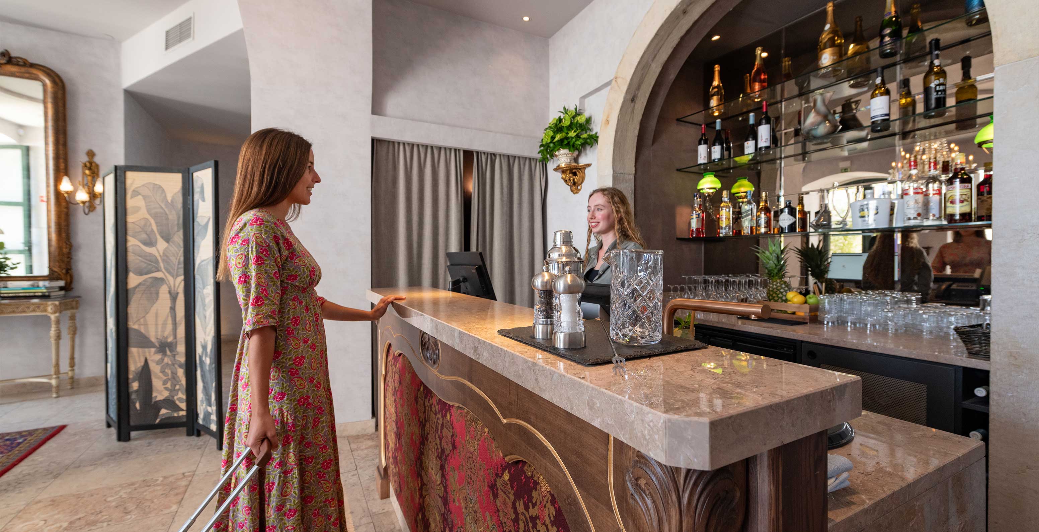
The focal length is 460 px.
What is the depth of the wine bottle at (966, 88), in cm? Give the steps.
Edges: (966, 55), (966, 129)
Real size ≈ 38.8 cm
Size in pixels = 129 - 55 = 74 px
Depth = focal length * real size / size in pixels = 460 * 38.8 / 74 = 241.2 cm
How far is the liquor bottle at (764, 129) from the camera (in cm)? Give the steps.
Edges: (765, 100), (764, 150)
Real size ≈ 34.4 cm
Size in pixels = sqrt((765 - 764)^2 + (150 - 100)^2) = 50 px
Depth = focal length * real size / size in pixels = 460 * 34.4 / 50 = 316.5 cm
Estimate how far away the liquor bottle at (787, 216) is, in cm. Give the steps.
Edges: (787, 200), (787, 232)
Real size ≈ 22.6 cm
Size in pixels = 232 - 200 = 32 px
Depth = focal length * real size / size in pixels = 460 * 22.6 / 32 = 324.9 cm
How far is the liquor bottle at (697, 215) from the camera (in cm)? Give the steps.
Edges: (698, 192), (697, 237)
Real size ≈ 36.6 cm
Size in pixels = sqrt((698 - 697)^2 + (237 - 192)^2) = 45 px
Depth = focal length * real size / size in pixels = 460 * 36.6 / 45 = 374.1 cm
